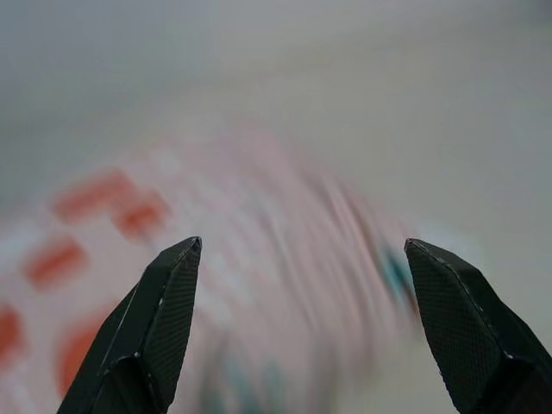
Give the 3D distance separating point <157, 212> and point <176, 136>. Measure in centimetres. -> 13.8 cm
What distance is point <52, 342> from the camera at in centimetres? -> 23.7 cm
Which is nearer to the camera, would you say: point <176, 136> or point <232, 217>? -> point <232, 217>
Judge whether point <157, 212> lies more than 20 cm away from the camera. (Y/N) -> Y
